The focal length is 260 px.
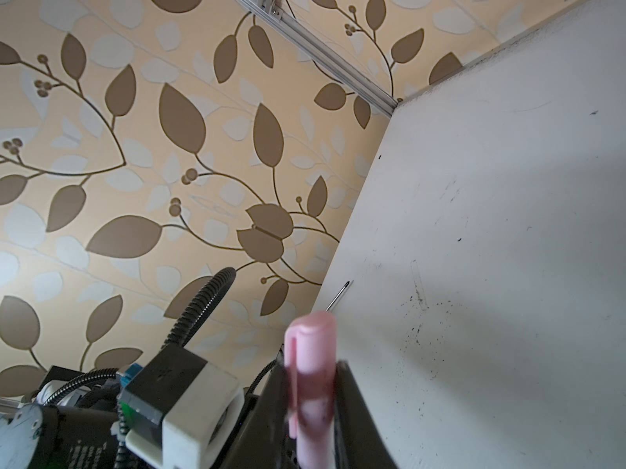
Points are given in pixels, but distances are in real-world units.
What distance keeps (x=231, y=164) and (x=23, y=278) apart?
497 mm

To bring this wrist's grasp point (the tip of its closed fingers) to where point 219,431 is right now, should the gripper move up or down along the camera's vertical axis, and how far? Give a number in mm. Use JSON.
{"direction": "down", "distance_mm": 40}

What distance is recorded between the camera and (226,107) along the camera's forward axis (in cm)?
65.7

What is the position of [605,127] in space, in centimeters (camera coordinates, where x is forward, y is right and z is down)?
(27.6, 30.8, -10.6)

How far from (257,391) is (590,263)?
68.3 centimetres

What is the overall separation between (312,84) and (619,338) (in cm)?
73.8

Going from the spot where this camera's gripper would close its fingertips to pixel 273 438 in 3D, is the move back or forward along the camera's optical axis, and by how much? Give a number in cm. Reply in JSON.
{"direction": "back", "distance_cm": 3.3}

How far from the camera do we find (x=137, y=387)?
0.389 ft

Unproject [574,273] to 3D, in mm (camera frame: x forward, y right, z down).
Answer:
(254, 250, 35)

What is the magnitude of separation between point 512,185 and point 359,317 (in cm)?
31.8

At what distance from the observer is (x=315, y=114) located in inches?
28.96

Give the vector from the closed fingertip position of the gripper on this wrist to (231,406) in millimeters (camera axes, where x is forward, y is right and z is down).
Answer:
(33, -38, 30)

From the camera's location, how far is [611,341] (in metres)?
0.217

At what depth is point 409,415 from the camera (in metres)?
0.346

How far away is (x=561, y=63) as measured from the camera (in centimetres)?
34.9

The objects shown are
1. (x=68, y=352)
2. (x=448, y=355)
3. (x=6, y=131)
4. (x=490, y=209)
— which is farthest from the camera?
(x=68, y=352)

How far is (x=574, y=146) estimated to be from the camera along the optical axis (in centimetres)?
29.5

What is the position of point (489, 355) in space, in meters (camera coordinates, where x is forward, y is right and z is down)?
(0.292, 0.192, 0.123)

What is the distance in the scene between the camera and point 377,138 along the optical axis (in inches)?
31.82

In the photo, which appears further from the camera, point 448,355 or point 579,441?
point 448,355

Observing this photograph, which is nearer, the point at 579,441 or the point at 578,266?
the point at 579,441

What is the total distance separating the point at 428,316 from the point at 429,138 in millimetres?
346

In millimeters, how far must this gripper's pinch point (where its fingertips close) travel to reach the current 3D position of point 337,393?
19

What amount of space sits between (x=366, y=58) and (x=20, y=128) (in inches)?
30.94

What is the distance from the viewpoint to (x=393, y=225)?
533mm

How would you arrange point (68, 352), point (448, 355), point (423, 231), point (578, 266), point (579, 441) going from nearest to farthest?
point (579, 441) < point (578, 266) < point (448, 355) < point (423, 231) < point (68, 352)

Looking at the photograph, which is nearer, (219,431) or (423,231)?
(219,431)
